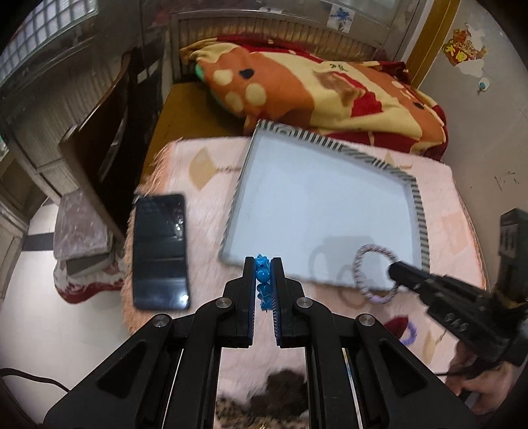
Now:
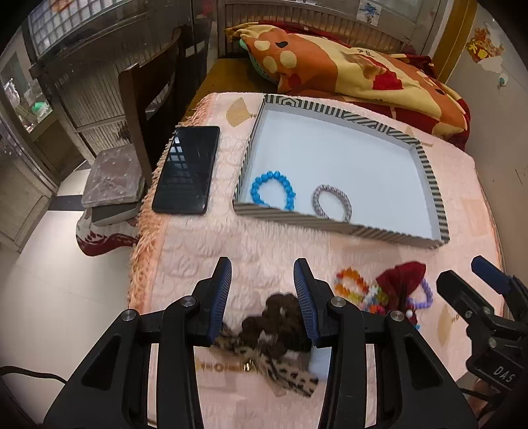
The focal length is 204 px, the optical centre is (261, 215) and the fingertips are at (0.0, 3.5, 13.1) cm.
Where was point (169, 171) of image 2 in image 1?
[140, 253]
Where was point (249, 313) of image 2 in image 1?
[253, 390]
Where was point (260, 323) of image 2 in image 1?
[267, 399]
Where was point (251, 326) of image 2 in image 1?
[259, 403]
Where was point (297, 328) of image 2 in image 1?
[299, 398]
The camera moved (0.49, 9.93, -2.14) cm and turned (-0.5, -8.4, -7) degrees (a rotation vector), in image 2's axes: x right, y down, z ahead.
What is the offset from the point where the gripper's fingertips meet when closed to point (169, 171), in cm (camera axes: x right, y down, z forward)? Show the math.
In image 1: (140, 253)
Lens distortion: too large to triangulate
Depth ≈ 26.1 cm
Right of the camera ≈ -12.9 cm
Down from the camera ≈ -6.2 cm
From the fingertips = (right, down, depth) − fingertips = (-12.9, -6.2, 26.1) − (0.0, 3.5, 13.1) = (-12.9, -9.7, 13.0) cm
If I closed now, would that point be between the fingertips? no
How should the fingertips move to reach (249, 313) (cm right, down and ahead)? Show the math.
In image 1: (253, 390)
Lens distortion: too large to triangulate
Depth ≈ 19.9 cm
Right of the camera ≈ -1.3 cm
Down from the camera ≈ 10.4 cm
From the fingertips = (right, down, depth) − fingertips = (-1.3, 10.4, 19.9) − (0.0, 3.5, 13.1) = (-1.3, 6.9, 6.8) cm
If I closed now, would that point be between the fingertips? no
